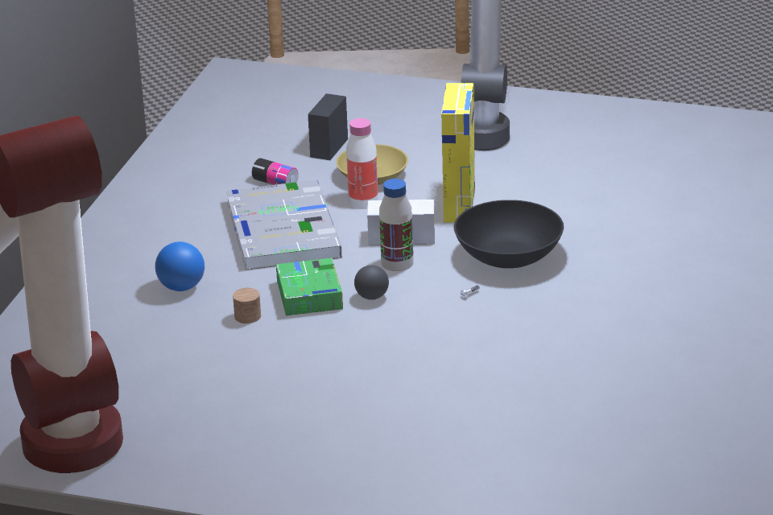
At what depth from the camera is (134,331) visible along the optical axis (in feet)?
9.33

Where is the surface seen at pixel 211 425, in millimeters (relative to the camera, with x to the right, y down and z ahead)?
(-214, 205, 2651)

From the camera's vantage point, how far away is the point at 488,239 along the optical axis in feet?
9.86

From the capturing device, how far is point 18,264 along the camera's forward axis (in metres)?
3.25

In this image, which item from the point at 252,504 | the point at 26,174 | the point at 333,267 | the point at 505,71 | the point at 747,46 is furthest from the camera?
the point at 747,46

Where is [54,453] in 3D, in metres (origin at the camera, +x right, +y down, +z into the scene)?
(-0.391, 0.231, 2.557)

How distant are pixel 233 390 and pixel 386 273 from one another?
0.29 metres

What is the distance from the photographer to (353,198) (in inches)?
122.09

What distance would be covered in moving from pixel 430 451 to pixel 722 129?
93.5 centimetres

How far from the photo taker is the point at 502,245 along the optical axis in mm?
2997

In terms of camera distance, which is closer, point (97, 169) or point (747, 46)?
point (97, 169)

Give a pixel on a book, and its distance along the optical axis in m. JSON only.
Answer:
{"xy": [283, 224], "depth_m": 3.033}

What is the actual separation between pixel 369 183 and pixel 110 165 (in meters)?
0.64

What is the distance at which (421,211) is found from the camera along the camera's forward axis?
3.00 metres

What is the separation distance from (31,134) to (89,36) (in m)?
1.06

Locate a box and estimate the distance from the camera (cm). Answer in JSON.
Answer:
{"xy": [328, 126], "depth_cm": 320.8}

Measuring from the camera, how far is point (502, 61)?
5461 millimetres

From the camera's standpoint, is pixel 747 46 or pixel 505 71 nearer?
pixel 505 71

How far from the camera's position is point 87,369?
2.54 meters
